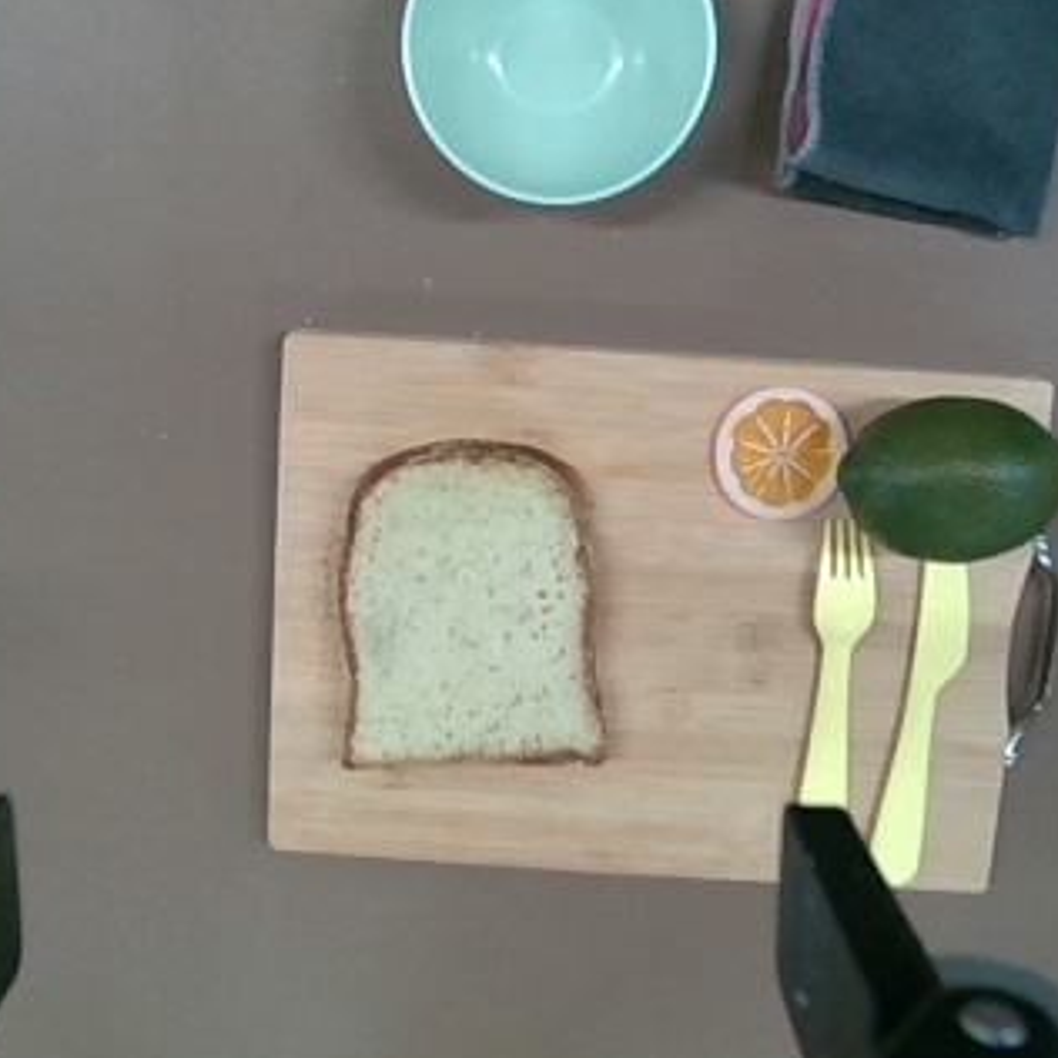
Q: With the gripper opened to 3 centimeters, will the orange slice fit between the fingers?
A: no
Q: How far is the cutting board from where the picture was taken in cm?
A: roughly 57.0 centimeters
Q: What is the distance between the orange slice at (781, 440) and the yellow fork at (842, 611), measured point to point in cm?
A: roughly 7.9 centimeters
